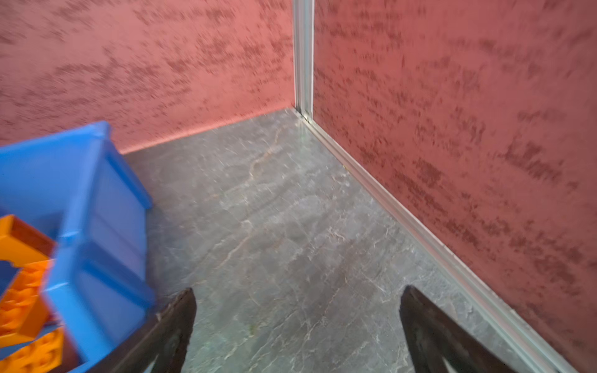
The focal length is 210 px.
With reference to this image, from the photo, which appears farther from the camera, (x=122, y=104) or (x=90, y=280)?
(x=122, y=104)

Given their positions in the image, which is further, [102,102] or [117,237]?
[102,102]

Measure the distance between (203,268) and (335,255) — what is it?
154mm

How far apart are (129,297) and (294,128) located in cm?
34.6

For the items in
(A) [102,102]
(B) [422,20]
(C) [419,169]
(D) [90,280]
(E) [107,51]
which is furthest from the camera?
(A) [102,102]

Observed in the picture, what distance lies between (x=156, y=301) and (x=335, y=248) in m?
0.201

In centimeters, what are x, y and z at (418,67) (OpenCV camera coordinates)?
(15.1, -12.9, 25.5)

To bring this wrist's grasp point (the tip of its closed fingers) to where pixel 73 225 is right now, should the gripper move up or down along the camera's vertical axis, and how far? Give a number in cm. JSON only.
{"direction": "up", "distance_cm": 2.1}

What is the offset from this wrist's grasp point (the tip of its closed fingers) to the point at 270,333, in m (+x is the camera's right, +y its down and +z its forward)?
(-0.021, 0.084, 0.103)

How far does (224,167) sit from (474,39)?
34.8 cm

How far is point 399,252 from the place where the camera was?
0.806 feet

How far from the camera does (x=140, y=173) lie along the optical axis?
357 millimetres

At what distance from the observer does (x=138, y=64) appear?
355 millimetres

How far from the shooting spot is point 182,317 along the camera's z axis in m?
0.085

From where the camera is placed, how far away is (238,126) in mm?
443

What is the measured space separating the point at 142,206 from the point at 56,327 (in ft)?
0.449

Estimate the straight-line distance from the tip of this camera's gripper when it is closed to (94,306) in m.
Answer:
0.138

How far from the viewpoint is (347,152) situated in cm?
45.3

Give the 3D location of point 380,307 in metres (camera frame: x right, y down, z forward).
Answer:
(0.085, 0.118, 0.208)

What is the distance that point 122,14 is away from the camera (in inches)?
12.33

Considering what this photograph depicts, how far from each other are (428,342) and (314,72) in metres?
0.488

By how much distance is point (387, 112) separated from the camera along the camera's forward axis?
1.053ft

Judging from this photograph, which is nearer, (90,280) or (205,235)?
(90,280)

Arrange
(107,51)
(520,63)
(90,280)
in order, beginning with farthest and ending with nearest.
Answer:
(107,51) → (520,63) → (90,280)

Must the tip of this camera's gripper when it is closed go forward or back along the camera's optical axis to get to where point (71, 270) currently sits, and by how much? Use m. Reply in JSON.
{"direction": "forward", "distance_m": 0.033}

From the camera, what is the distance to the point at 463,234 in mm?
270

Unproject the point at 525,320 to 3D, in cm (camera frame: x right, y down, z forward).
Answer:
(25.7, 14.6, 23.4)
